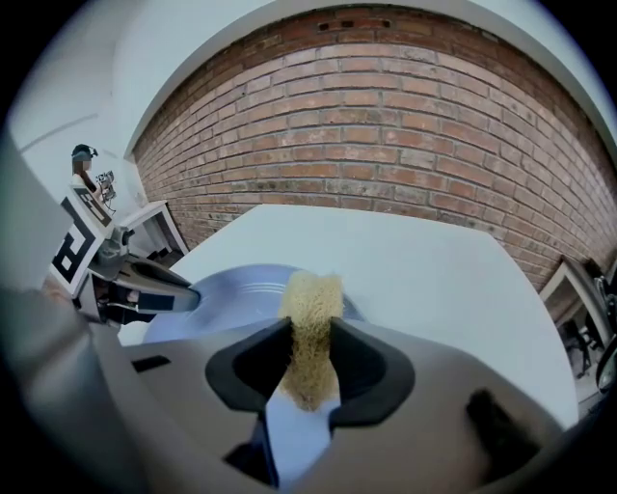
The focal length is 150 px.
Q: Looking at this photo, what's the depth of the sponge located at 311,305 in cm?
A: I'd estimate 10.8 cm.
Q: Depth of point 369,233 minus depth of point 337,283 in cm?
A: by 19.8 cm
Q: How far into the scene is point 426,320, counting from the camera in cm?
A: Close to 14.6 cm.
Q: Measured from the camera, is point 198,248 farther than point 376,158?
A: no
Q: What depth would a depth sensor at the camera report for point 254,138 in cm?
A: Looks like 49.8 cm.
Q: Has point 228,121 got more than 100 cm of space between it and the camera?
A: no
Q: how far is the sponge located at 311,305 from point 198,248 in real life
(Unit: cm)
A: Just about 34.0 cm.
